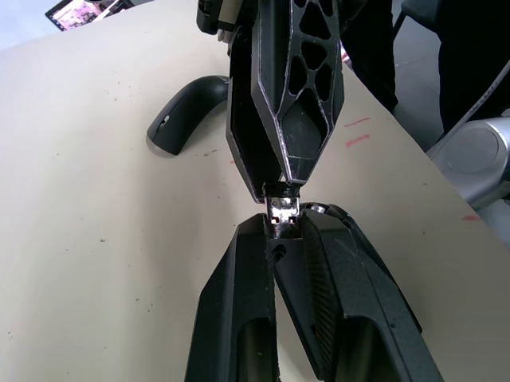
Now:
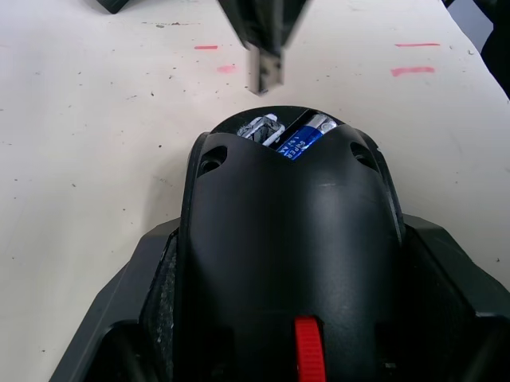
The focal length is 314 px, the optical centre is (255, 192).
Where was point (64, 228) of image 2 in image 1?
hidden
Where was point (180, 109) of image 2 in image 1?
[235, 202]
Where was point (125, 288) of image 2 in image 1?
on the gripper
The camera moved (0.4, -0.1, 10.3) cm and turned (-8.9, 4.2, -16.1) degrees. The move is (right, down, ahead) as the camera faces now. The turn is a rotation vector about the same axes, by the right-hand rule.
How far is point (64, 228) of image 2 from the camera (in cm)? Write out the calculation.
Same point in image 1: hidden, so can't triangulate
Depth ≈ 10.2 cm
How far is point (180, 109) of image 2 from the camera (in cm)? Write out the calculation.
Same point in image 1: (235, 202)
Lens distortion: small
Corrected for the turn = (235, 202) rotated by (8.9, -4.2, 16.1) degrees = (217, 144)
Disparity in x = 217 − 180 = 37 px
Pixels from centre = 217 − 255 = -38 px
Depth = (focal length × move right − pixels from centre × move ahead) ÷ disparity = (314 × 0.4 − (-38) × 10.3) ÷ 37 = (125.6 − (-391.4)) ÷ 37 = 517 ÷ 37 = 14.0 cm
